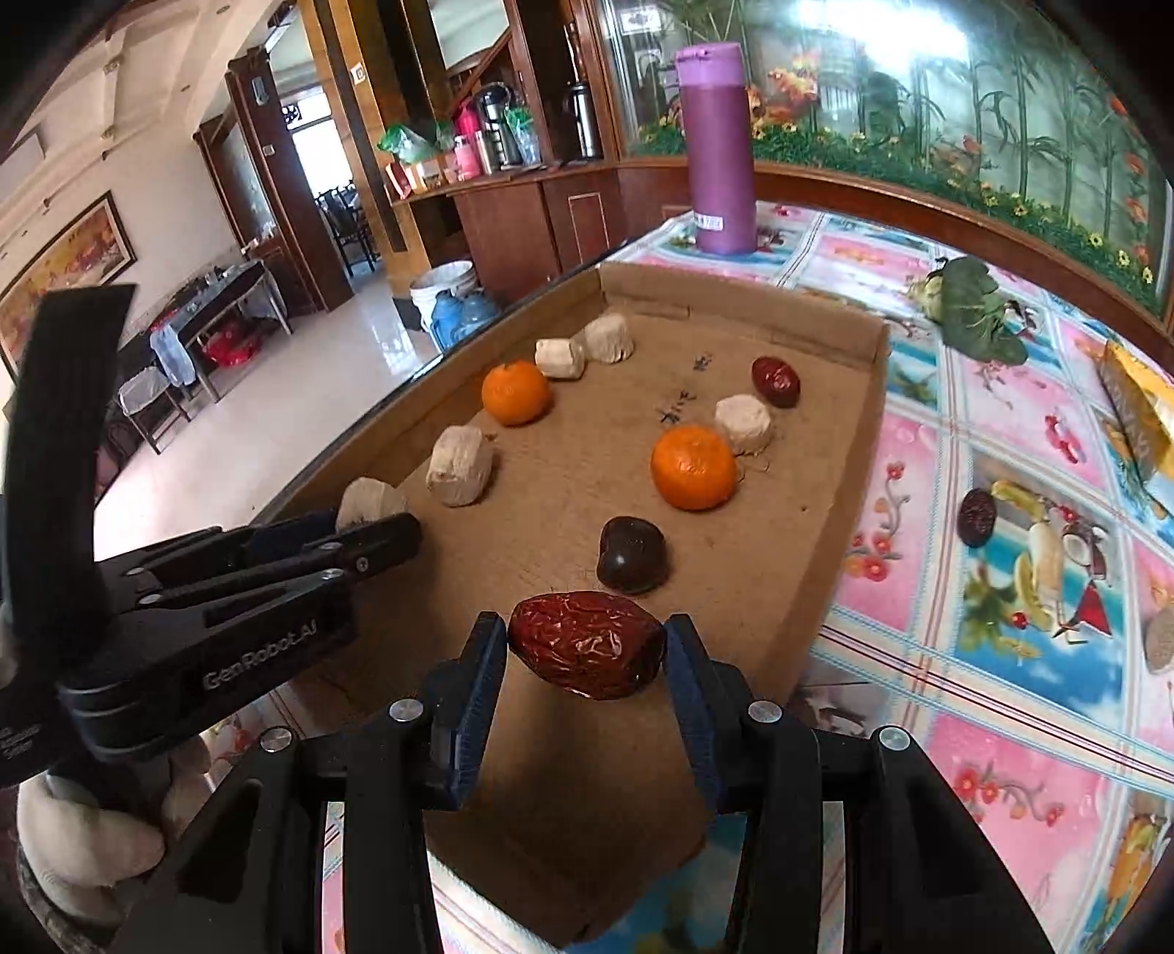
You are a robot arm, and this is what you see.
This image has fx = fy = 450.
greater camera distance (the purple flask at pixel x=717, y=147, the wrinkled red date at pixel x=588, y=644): the purple flask
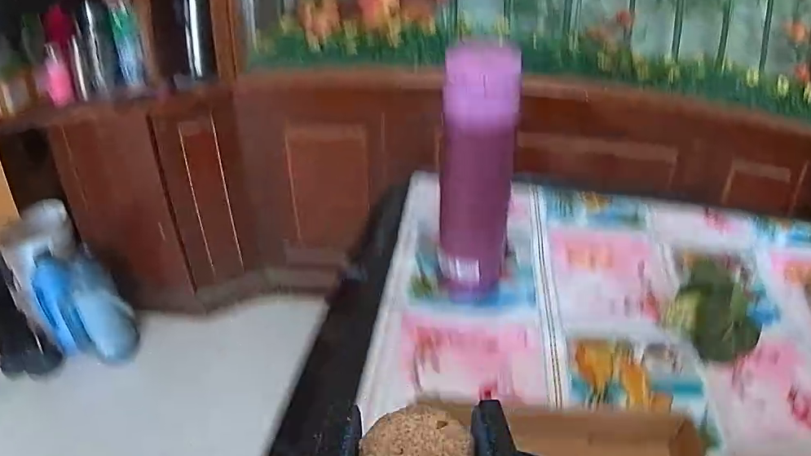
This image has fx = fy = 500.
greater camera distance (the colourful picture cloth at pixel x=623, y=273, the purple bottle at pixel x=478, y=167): the colourful picture cloth
